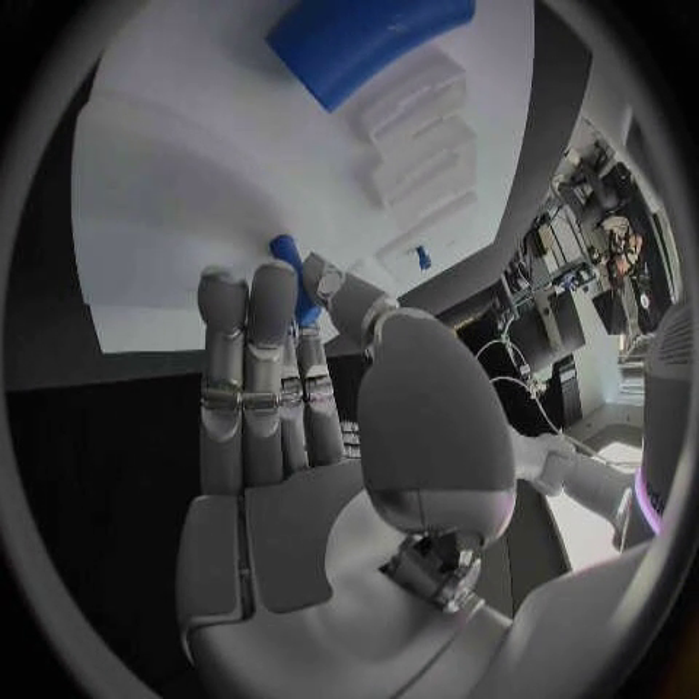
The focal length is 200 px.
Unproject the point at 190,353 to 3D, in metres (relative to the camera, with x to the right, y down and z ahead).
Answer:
(-0.216, 0.006, 0.220)

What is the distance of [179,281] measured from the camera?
0.108 metres

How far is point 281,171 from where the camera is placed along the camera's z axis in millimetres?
83

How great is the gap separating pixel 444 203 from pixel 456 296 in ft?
1.437

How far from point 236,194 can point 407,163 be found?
0.105m

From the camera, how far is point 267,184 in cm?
8.6

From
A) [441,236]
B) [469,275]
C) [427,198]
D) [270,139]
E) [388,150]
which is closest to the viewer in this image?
[270,139]

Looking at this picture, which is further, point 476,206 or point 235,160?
point 476,206

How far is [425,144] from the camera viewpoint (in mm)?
91

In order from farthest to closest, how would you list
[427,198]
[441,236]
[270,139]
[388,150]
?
[441,236] > [427,198] > [388,150] > [270,139]

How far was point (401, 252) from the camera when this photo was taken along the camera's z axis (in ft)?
0.634

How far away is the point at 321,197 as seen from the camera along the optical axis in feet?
0.358

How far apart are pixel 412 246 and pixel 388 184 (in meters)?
0.086

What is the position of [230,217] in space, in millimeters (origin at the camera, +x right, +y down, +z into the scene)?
(-66, -61, 92)

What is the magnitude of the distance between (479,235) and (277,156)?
0.266 metres

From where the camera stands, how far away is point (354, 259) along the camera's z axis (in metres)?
0.186

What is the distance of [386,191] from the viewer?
12.1cm

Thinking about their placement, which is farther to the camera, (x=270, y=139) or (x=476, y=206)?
(x=476, y=206)

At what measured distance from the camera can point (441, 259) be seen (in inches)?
9.72

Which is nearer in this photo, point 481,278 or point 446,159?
point 446,159

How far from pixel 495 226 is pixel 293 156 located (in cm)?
27.4

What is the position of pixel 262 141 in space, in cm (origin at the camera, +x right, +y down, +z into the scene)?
(-3.8, -7.7, 6.6)

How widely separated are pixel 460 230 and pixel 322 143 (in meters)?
0.187
